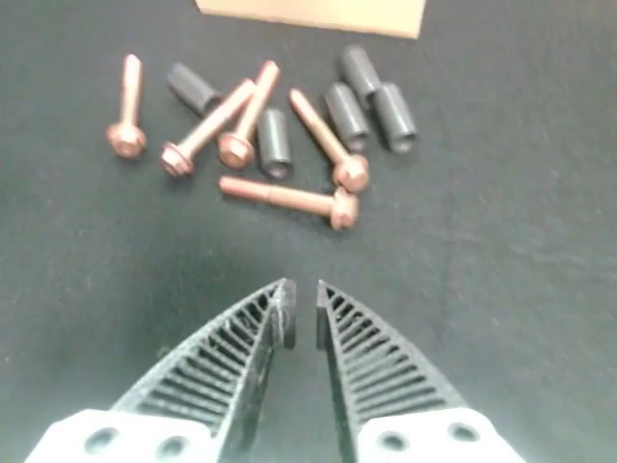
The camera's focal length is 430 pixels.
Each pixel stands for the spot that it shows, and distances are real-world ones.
Distance (the spot at pixel (554,421), the spot at pixel (339,248)) - 125 mm
the spot at pixel (7,428) or the spot at pixel (70,176) in front - the spot at pixel (7,428)
the spot at pixel (395,207) distance to camera - 241 mm
the spot at pixel (554,421)/the spot at pixel (62,222) closer to camera - the spot at pixel (554,421)
range to the spot at pixel (339,248) - 232 mm
estimated depth of the spot at pixel (297,440) - 192 mm
direct distance the spot at pixel (62,222)–the spot at pixel (395,207) - 190 mm
